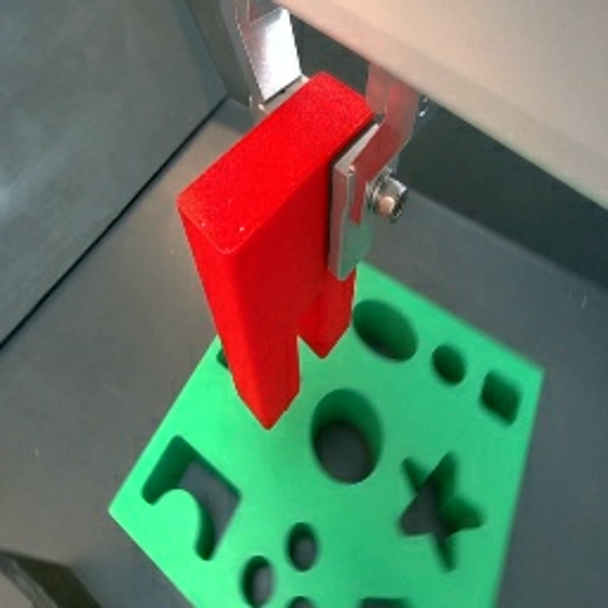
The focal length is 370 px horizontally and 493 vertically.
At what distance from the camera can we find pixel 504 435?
26.0cm

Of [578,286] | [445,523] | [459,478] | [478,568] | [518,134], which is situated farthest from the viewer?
[578,286]

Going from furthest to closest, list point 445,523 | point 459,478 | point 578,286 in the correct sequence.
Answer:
1. point 578,286
2. point 445,523
3. point 459,478

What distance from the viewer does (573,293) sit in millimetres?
367

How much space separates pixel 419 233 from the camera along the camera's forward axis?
15.86 inches

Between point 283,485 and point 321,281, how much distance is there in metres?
0.14

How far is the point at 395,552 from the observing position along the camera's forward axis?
0.23 m

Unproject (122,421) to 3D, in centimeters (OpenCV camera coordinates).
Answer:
(-15.3, 7.8, 32.3)

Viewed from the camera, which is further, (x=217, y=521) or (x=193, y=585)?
(x=217, y=521)

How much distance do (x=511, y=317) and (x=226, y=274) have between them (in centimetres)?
33.8

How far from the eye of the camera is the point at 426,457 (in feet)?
0.84

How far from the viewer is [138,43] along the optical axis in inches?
17.38

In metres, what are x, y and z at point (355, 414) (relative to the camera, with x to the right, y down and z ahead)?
(0.047, 0.067, 0.299)

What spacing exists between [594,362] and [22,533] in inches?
19.64

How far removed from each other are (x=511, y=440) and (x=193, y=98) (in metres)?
0.45

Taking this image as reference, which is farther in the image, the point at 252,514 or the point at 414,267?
the point at 414,267

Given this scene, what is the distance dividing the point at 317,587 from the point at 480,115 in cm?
22.3

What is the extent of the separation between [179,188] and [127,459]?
23.9cm

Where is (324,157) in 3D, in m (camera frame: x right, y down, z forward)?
(0.008, -0.034, 0.115)

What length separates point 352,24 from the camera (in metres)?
0.08

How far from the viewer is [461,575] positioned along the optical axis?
0.740ft

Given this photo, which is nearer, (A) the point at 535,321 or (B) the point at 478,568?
(B) the point at 478,568

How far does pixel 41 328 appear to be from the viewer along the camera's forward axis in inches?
14.36
